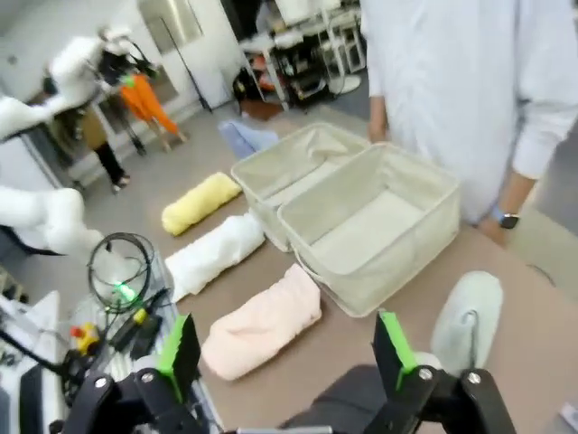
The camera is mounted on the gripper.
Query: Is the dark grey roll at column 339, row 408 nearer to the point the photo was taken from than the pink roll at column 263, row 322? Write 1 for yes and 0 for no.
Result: 1
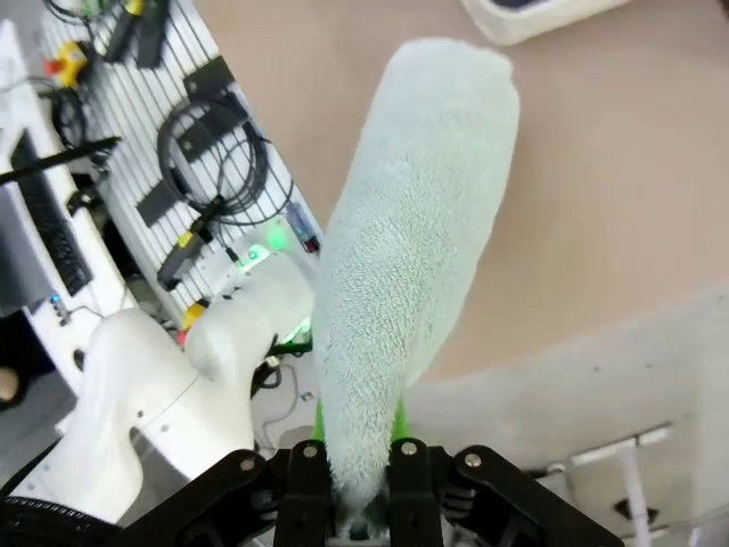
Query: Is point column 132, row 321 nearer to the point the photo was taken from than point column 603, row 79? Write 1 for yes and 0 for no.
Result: 0
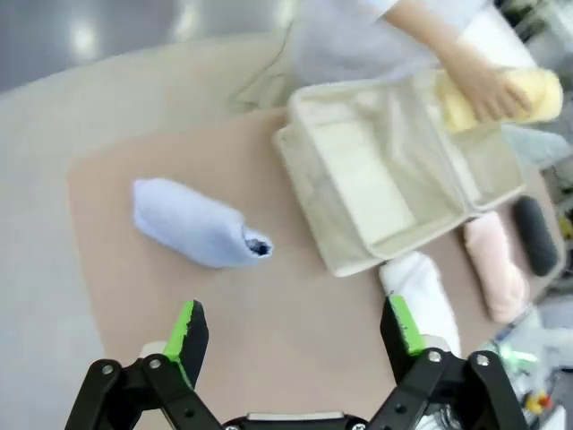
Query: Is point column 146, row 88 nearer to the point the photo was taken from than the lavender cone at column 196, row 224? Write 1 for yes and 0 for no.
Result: 0
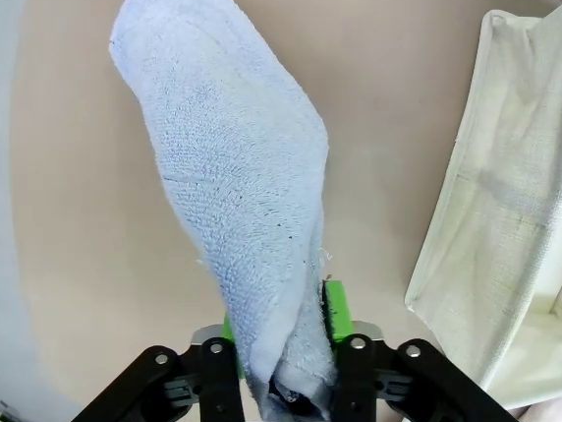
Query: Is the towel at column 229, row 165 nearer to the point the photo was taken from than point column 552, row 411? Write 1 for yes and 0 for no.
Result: 1
